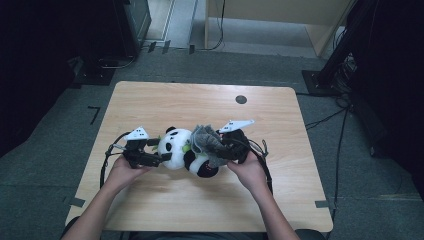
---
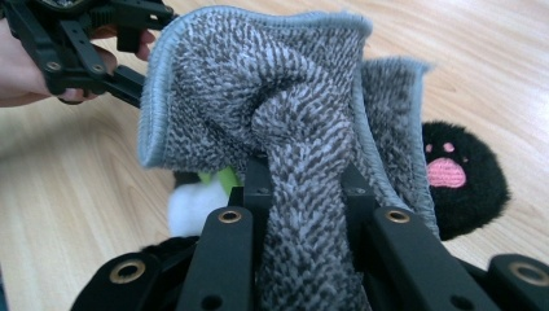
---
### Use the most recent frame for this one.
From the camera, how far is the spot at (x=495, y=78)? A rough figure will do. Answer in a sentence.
The spot at (x=495, y=78) has a depth from the camera of 26 cm.

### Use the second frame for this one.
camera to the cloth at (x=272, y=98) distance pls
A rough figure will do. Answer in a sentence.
The range from the camera to the cloth at (x=272, y=98) is 9 cm.

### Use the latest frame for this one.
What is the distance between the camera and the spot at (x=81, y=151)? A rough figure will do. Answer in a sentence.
Seen from the camera, the spot at (x=81, y=151) lies at a depth of 30 cm.

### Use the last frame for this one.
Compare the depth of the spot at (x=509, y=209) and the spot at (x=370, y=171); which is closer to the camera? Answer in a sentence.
Of the spot at (x=509, y=209) and the spot at (x=370, y=171), the camera is closer to the spot at (x=370, y=171).

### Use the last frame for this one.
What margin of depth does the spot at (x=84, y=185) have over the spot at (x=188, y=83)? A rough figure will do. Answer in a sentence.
How much farther the spot at (x=84, y=185) is than the spot at (x=188, y=83) from the camera: 18 cm.

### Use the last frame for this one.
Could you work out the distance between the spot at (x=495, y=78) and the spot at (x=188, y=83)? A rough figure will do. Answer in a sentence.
The real-world distance between the spot at (x=495, y=78) and the spot at (x=188, y=83) is approximately 29 cm.

